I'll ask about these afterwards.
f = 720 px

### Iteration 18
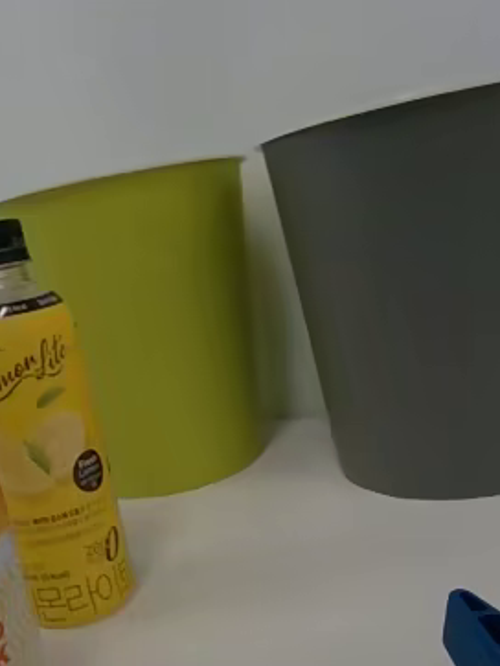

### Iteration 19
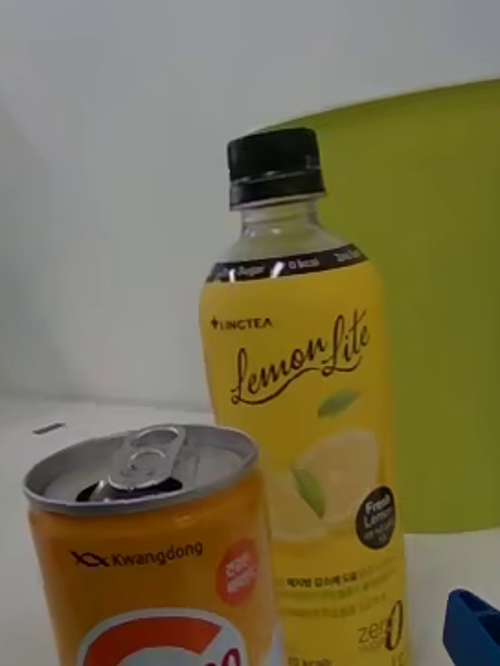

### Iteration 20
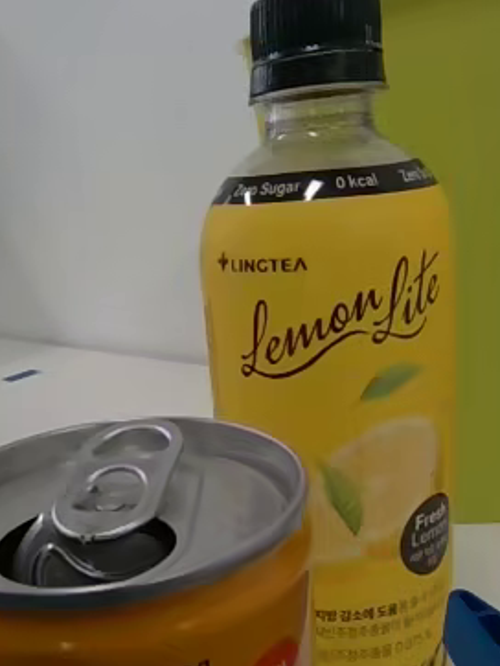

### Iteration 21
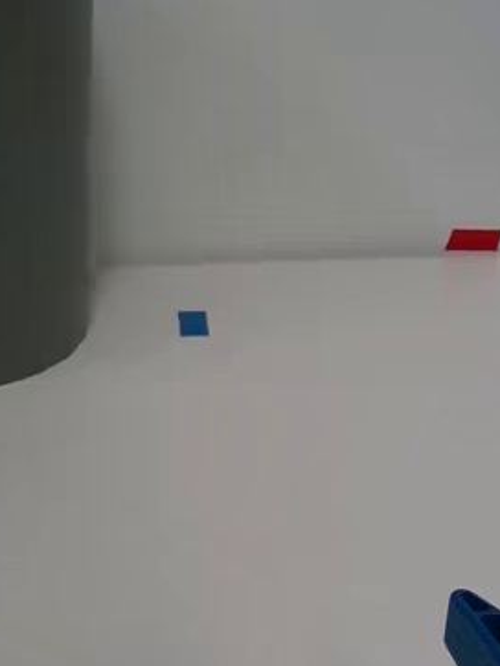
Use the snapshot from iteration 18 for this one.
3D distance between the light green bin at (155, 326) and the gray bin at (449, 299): 19.1 cm
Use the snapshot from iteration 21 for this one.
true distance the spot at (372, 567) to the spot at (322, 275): 30.8 cm
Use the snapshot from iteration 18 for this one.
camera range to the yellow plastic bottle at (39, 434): 33.4 cm
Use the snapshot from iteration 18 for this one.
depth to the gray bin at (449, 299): 41.2 cm
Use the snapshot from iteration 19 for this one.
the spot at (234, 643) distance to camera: 13.8 cm
